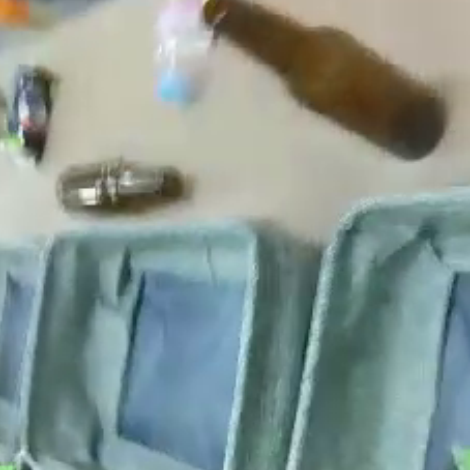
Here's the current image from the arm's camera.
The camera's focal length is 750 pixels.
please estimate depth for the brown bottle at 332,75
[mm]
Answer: 425mm.
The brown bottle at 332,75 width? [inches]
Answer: 2.0in.
